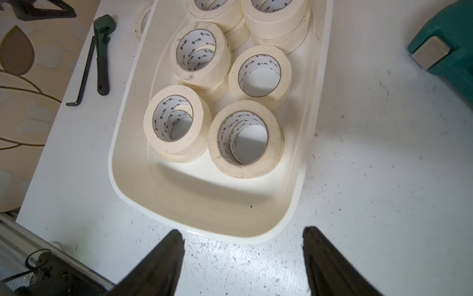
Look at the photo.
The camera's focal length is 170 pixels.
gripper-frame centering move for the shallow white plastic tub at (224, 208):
0.032 m left and 0.148 m down.
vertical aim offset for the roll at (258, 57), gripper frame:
0.088 m up.
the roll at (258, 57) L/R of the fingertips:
Right.
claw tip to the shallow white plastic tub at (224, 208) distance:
0.227 m.
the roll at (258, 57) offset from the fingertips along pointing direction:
0.292 m.
